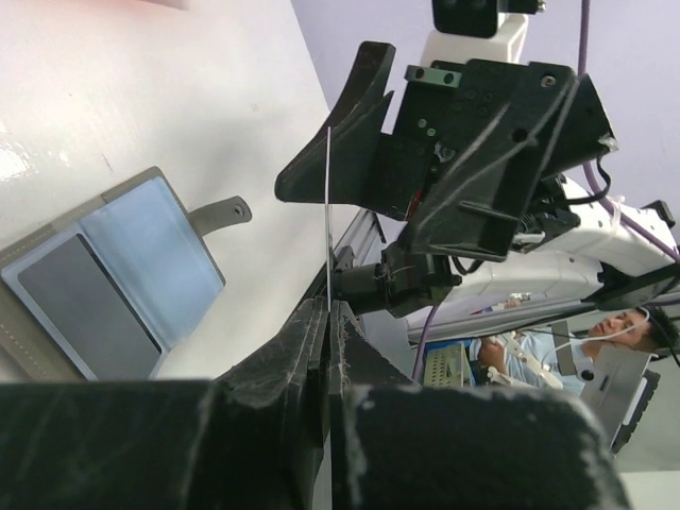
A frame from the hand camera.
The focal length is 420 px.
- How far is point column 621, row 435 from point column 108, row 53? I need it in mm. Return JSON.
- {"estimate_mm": 900}
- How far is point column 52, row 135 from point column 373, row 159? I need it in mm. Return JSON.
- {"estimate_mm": 185}
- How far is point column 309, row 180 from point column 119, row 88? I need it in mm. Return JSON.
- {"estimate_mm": 165}
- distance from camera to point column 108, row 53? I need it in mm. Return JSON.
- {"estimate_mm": 279}
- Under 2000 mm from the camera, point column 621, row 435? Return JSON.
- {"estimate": true}
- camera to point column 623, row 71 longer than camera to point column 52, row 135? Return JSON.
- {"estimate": true}
